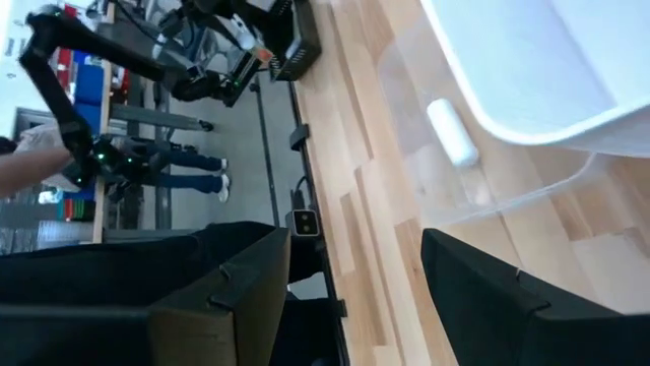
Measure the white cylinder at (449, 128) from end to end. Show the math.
Real size ≈ 8.0 cm
Edge pixels: (434, 101), (469, 166)
Apparent size = sqrt((469 - 434)^2 + (166 - 101)^2) = 74 px
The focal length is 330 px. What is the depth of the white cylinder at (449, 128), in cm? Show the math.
Distance from the camera = focal length * real size / apparent size = 330 * 8.0 / 74 = 35.7 cm
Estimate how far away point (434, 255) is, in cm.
9.6
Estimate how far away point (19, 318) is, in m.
0.036
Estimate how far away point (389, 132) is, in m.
0.445
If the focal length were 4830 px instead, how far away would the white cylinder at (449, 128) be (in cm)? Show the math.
Distance from the camera = focal length * real size / apparent size = 4830 * 8.0 / 74 = 522.2 cm
